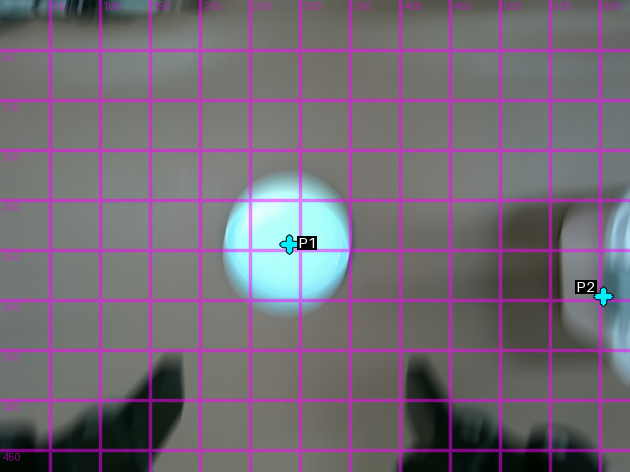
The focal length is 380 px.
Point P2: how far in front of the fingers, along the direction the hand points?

Point P2: 10.5 inches.

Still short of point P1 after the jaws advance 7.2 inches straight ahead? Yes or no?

yes

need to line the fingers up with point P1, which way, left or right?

Left, as far as I can tell.

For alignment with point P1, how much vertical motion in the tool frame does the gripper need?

You need 0.8 inches up.

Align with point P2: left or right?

Easy: right.

